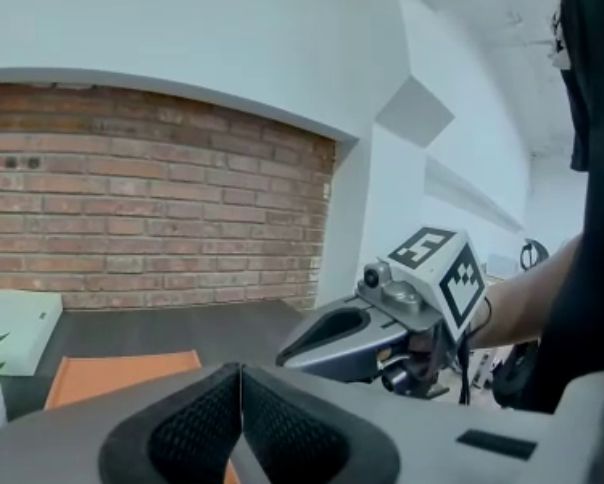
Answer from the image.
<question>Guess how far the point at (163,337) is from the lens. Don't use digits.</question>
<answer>fifty-five centimetres</answer>
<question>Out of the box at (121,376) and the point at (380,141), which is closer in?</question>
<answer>the box at (121,376)</answer>
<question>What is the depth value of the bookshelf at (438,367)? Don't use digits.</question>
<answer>not in the image</answer>
